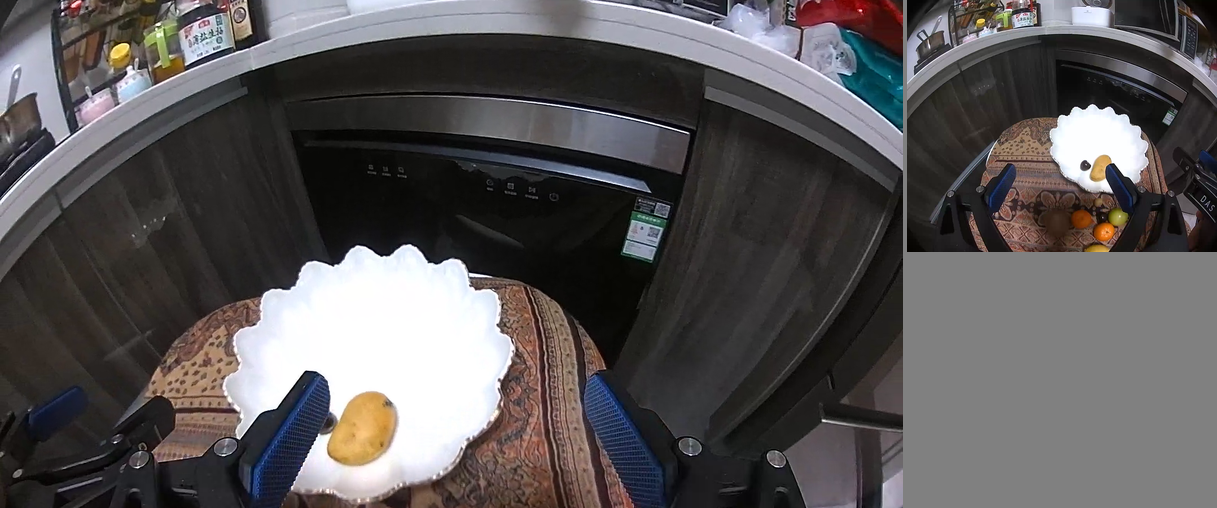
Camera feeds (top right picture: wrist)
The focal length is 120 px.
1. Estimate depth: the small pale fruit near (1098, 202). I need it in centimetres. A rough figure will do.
24 cm
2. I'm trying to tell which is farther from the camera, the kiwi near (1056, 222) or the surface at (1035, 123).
the surface at (1035, 123)
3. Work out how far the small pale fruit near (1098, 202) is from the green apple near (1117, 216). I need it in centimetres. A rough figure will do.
6 cm
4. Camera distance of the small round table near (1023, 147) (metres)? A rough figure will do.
0.37 m
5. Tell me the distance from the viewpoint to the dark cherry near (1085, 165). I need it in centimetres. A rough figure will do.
30 cm
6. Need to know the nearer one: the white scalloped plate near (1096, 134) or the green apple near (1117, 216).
the green apple
